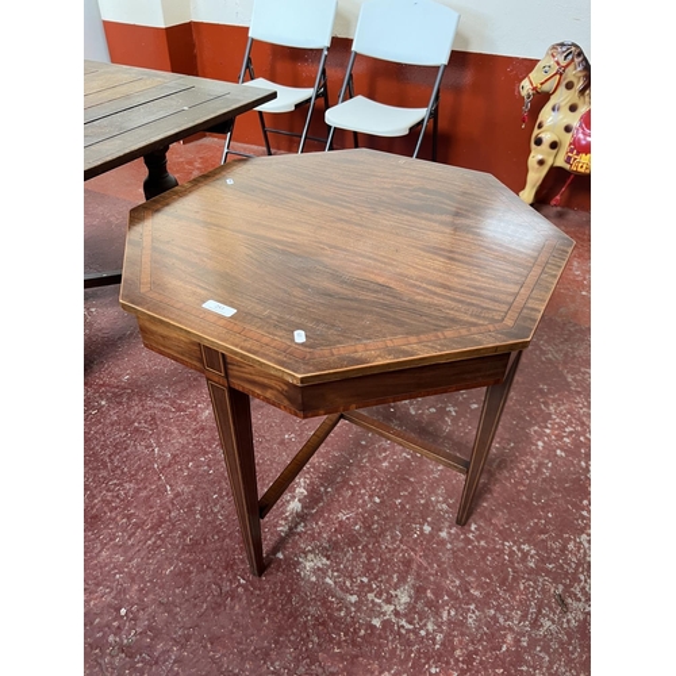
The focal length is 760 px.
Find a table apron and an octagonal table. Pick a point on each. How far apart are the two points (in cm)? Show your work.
Table apron: pixel (325, 390), depth ≈ 121.1 cm
Octagonal table: pixel (340, 295), depth ≈ 130.8 cm
Offset in the image plane ≈ 15.8 cm
Depth offset = 130.8 − 121.1 = 9.7 cm
Straight-line distance = √(offset in the image plane² + depth offset²) = √(15.8² + 9.7²) = 18.5 cm
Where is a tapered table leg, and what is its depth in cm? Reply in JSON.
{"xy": [239, 465], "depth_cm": 142.8}
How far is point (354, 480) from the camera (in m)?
1.87
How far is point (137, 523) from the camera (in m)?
1.77
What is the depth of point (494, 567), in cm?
167.2
